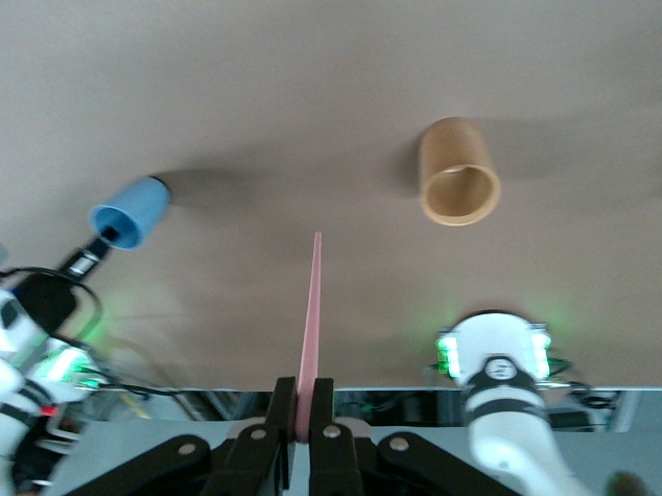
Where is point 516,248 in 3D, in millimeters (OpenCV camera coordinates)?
(288, 0, 625)

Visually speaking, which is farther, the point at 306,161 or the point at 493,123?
the point at 306,161

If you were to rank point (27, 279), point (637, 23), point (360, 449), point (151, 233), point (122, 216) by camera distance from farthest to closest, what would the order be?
point (151, 233), point (122, 216), point (27, 279), point (637, 23), point (360, 449)

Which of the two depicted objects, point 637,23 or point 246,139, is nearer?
point 637,23

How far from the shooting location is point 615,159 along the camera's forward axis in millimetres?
513

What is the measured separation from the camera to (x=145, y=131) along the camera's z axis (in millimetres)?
599

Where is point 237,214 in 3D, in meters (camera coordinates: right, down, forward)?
(-0.155, -0.055, 0.671)

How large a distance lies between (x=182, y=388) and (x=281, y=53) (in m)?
0.923

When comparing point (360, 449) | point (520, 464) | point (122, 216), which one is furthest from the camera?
point (122, 216)

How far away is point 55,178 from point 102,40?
0.281 meters

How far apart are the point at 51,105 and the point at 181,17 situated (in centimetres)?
26.6

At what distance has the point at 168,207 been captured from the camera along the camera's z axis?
0.685m

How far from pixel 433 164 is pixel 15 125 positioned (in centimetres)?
64.3

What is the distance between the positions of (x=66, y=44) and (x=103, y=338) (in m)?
0.703

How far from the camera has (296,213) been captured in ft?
2.132

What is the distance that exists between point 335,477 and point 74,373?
1.175 metres

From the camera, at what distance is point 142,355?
3.310ft

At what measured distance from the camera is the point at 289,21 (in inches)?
18.60

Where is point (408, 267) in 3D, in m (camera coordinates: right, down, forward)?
(0.132, 0.034, 0.685)

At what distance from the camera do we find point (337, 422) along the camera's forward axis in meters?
0.130

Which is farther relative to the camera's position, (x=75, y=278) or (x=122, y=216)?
(x=122, y=216)

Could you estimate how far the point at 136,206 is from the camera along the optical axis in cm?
57.2

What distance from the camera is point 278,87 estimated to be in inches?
20.68
